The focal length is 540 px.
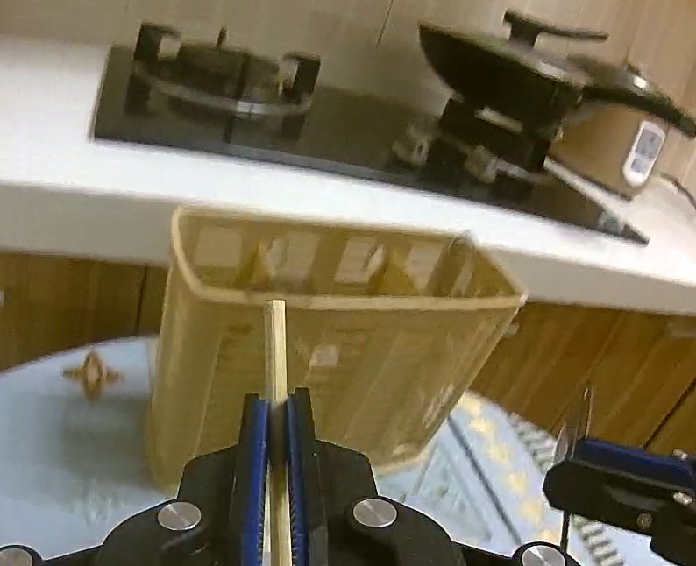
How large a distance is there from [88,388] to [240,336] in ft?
0.53

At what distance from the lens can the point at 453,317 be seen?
265mm

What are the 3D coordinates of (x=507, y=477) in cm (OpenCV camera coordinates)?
(12.3, 14.5, 37.5)

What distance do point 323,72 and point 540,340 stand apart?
0.61 m

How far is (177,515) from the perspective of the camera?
0.08 metres

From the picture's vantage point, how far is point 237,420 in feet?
0.85

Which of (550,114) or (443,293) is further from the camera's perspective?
(550,114)

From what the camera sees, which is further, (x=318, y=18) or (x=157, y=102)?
(x=318, y=18)

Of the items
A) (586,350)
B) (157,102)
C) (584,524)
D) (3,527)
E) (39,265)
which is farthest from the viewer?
(586,350)

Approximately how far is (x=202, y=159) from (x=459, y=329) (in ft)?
0.80

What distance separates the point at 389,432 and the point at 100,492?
17.1 centimetres

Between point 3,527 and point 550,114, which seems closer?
point 3,527

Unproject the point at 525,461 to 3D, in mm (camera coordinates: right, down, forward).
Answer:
(143, 139, 396)

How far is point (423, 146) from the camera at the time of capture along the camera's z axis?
53.4 cm

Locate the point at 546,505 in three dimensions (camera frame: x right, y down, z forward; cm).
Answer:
(15.3, 16.4, 36.2)

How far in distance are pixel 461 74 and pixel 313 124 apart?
26.3cm

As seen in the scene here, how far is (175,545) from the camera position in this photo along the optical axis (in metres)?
0.07

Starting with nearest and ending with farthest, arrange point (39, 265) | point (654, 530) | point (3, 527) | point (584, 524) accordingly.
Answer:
point (654, 530) < point (3, 527) < point (39, 265) < point (584, 524)

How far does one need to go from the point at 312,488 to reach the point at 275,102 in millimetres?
559

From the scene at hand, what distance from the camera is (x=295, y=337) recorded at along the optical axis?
23.2cm

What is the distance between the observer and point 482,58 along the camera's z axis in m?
0.66

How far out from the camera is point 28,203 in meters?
0.29

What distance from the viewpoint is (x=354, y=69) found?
0.94m
